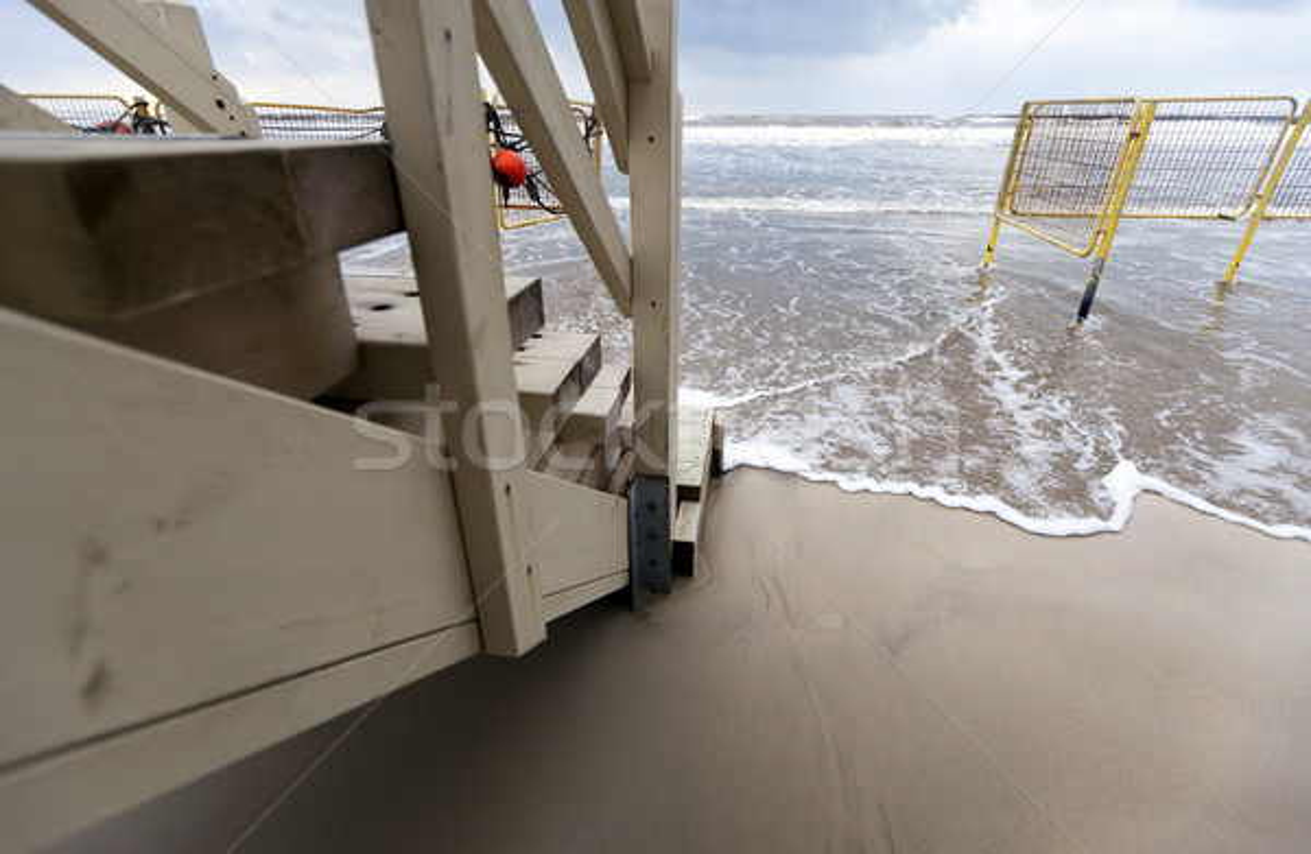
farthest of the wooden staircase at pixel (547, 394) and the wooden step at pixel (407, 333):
wooden staircase
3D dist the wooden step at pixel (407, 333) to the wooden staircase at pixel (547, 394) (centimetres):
48.7
